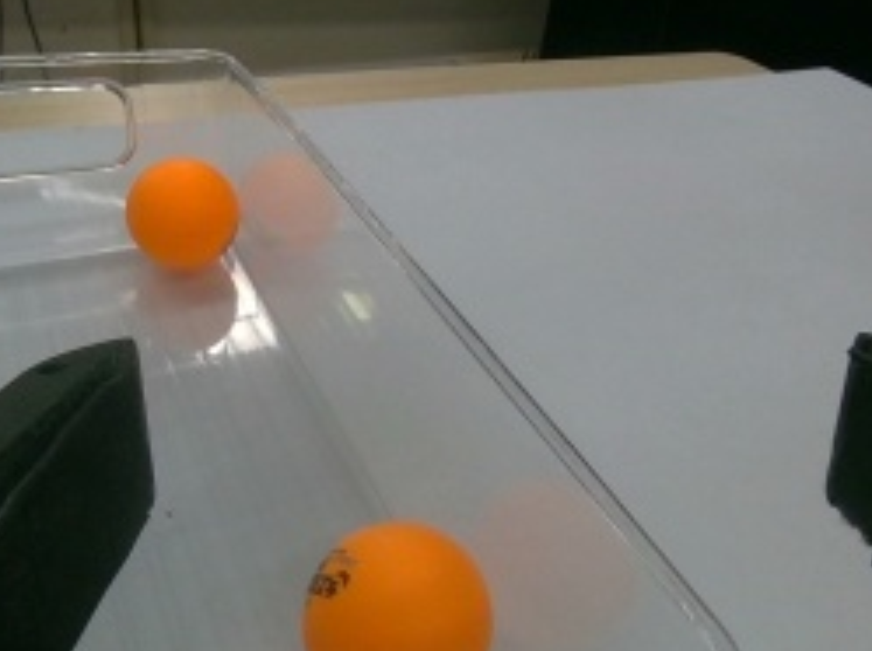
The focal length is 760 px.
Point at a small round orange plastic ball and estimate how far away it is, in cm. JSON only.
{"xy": [183, 201], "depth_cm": 26.8}
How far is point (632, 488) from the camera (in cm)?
23.8
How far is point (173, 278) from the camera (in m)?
0.29
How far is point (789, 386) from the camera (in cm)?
29.0
